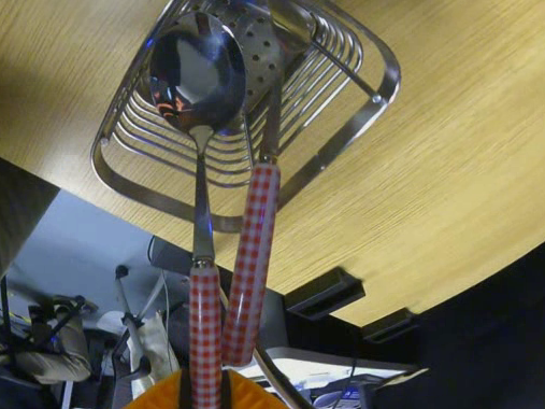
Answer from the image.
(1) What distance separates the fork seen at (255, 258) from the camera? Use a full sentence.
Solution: Judging by eye, the fork seen at (255, 258) is 11.4 cm from the camera.
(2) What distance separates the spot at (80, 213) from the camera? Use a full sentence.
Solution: Judging by eye, the spot at (80, 213) is 71.7 cm from the camera.
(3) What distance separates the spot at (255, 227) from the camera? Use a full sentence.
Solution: Judging by eye, the spot at (255, 227) is 11.3 cm from the camera.
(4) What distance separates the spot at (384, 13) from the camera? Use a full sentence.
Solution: Judging by eye, the spot at (384, 13) is 16.3 cm from the camera.
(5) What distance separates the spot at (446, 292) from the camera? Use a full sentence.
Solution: Judging by eye, the spot at (446, 292) is 41.6 cm from the camera.
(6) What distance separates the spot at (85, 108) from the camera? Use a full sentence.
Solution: Judging by eye, the spot at (85, 108) is 18.5 cm from the camera.
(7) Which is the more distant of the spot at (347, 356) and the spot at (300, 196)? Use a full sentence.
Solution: Between the spot at (300, 196) and the spot at (347, 356), the one that lies farther from the camera is the spot at (347, 356).
